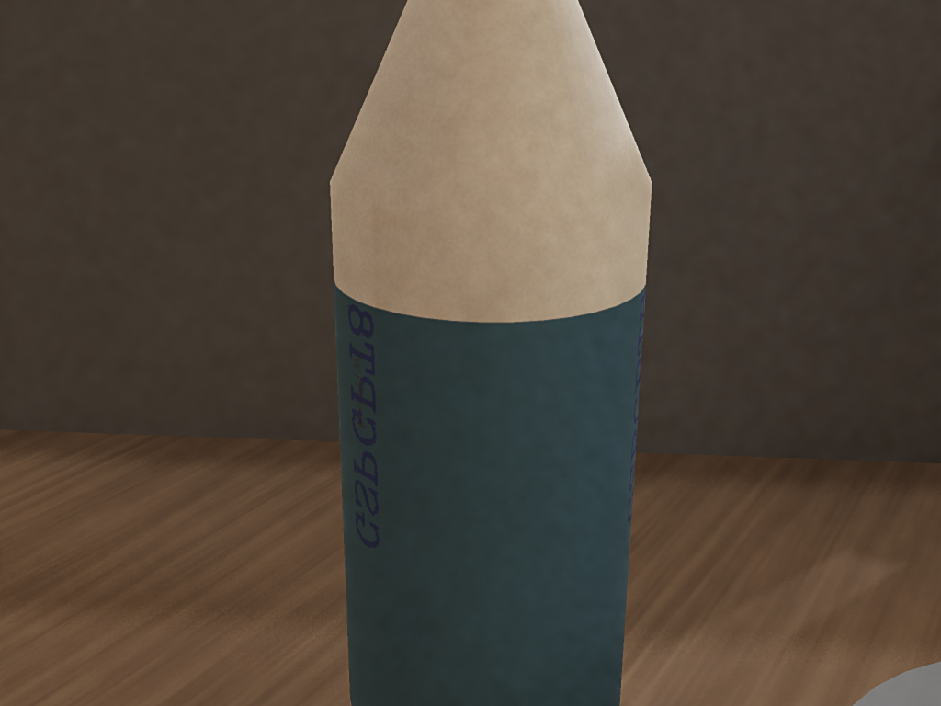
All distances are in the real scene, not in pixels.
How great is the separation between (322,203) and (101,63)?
8.7 centimetres

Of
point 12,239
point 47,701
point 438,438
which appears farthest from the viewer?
point 12,239

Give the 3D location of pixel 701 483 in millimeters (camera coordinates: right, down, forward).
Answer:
(80, 45, 375)

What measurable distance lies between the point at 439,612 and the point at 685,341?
0.20m

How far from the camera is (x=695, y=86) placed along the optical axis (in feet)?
1.16

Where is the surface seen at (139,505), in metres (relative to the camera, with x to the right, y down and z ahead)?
(-0.110, 0.050, 0.359)

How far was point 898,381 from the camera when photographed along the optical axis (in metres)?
0.38

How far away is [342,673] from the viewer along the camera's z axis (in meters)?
0.28

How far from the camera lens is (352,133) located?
19.8 cm

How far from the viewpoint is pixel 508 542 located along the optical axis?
199 mm

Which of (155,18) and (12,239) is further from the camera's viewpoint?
(12,239)

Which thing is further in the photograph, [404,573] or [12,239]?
[12,239]

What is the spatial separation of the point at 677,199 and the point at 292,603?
0.18 m

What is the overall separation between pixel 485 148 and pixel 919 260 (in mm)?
241

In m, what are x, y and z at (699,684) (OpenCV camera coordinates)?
(0.057, 0.083, 0.271)

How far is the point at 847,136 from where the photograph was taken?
13.98 inches

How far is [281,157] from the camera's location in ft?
1.22

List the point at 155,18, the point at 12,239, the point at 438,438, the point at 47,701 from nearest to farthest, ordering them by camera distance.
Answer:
the point at 438,438 < the point at 47,701 < the point at 155,18 < the point at 12,239

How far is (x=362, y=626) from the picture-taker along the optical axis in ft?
0.72

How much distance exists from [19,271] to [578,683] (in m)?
0.27

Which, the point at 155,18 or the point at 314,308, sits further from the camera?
the point at 314,308

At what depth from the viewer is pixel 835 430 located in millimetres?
390

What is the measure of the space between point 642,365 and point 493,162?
0.22 meters
